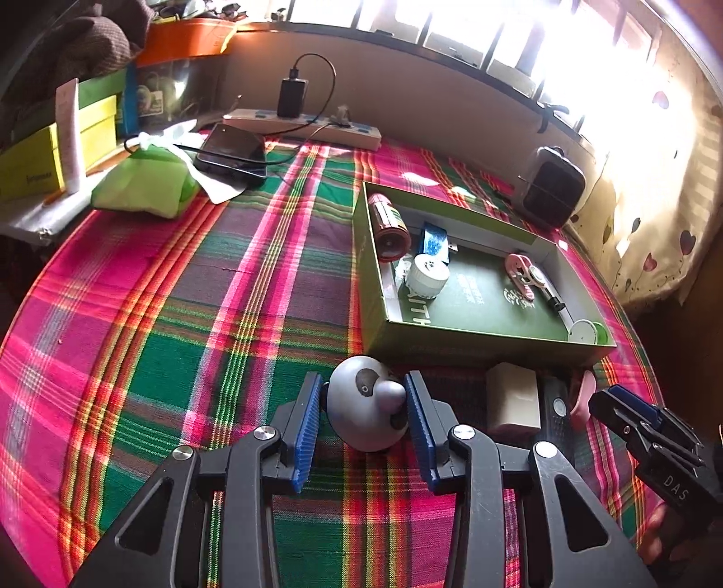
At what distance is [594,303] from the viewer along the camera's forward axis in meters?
0.208

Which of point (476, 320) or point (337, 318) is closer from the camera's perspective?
point (337, 318)

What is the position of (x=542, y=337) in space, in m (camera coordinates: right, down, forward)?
(0.157, 0.026, 0.202)

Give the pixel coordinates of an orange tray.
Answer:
(190, 38)

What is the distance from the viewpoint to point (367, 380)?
0.358ft

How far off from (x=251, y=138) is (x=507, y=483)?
39.7cm

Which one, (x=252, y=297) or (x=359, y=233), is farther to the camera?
(x=359, y=233)

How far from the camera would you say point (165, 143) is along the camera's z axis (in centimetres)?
15.1

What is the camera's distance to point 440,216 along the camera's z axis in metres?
0.237

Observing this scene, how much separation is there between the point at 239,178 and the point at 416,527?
11.30 inches

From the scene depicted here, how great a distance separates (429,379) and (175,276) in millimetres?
168

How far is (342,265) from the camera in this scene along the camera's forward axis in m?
0.191

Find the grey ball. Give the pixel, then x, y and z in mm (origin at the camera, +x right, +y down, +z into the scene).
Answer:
(368, 409), at (3, 40, 103)

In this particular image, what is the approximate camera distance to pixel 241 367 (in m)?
0.127

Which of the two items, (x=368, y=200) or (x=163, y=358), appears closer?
(x=163, y=358)

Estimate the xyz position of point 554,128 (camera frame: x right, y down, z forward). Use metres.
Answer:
(0.444, -0.409, 0.421)

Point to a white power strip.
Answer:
[354,135]

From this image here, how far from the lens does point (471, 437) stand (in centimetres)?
7.3

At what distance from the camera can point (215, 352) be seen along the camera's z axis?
5.02 inches

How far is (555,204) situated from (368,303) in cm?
41.5
